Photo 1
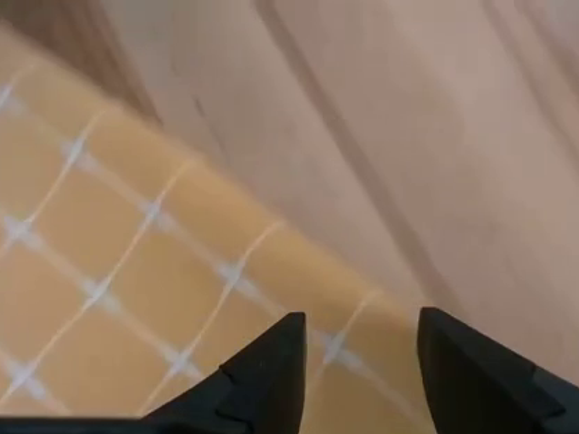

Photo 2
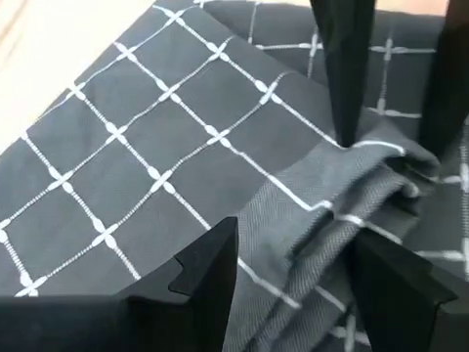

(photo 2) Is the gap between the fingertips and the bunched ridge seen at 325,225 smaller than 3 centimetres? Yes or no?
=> yes
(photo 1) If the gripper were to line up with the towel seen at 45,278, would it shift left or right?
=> left
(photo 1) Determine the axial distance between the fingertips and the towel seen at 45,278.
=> 3.6 centimetres
